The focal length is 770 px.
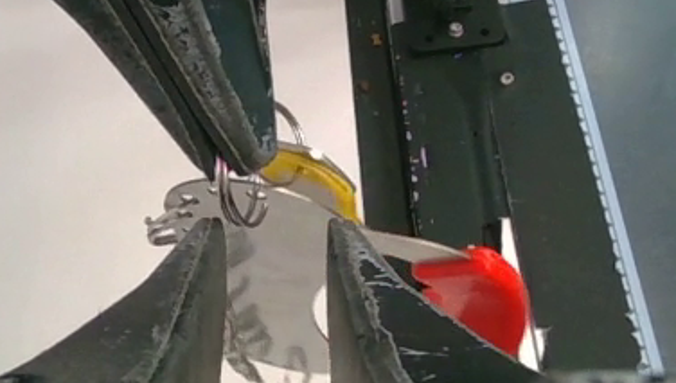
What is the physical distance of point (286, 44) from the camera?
59.6 cm

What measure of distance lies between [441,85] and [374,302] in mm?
471

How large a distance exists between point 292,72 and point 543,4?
0.19 m

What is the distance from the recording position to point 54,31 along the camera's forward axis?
0.62m

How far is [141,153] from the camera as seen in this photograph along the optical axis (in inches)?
22.15

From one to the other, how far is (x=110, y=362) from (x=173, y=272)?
34 millimetres

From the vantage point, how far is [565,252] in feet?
1.63

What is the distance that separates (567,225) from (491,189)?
0.171 ft

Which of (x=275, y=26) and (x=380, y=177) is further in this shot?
(x=275, y=26)

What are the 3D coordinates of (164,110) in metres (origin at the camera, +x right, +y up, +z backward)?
(-0.029, 0.013, -0.124)

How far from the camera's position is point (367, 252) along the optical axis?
125mm

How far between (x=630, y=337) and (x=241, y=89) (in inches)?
15.99

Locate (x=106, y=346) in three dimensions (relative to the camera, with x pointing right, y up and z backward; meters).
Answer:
(-0.026, -0.017, -0.086)

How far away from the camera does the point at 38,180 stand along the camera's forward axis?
0.56 metres

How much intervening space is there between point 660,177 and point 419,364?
18.78 inches

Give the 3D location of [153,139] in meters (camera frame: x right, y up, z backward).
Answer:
(-0.138, 0.039, -0.566)

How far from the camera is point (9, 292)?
0.52m

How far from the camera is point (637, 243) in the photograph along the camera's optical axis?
1.628 ft

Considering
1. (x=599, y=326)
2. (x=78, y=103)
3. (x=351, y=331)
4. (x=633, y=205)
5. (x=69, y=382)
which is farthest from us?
(x=78, y=103)

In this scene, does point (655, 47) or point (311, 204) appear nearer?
point (311, 204)

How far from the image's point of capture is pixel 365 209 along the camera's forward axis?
0.53 metres

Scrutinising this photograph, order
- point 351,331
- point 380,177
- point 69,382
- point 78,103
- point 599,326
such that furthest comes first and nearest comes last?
point 78,103
point 380,177
point 599,326
point 351,331
point 69,382
